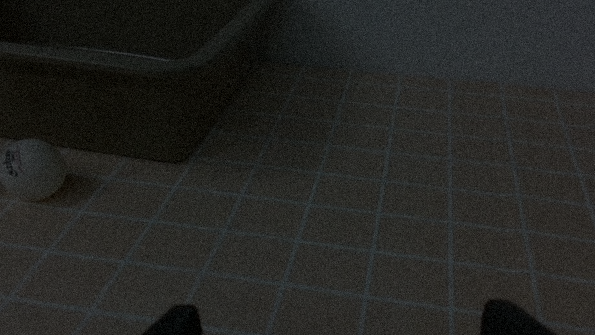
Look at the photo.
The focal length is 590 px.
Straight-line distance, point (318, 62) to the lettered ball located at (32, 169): 30.8 cm.
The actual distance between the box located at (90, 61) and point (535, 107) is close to 37.6 cm.
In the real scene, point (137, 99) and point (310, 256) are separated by 15.6 cm, point to point.
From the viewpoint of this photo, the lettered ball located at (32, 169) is 38.0 cm away.
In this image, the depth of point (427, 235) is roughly 37.3 cm.
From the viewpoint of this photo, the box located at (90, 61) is 37.5 cm away.
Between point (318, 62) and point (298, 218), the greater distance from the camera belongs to point (318, 62).
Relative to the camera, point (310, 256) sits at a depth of 35.6 cm.
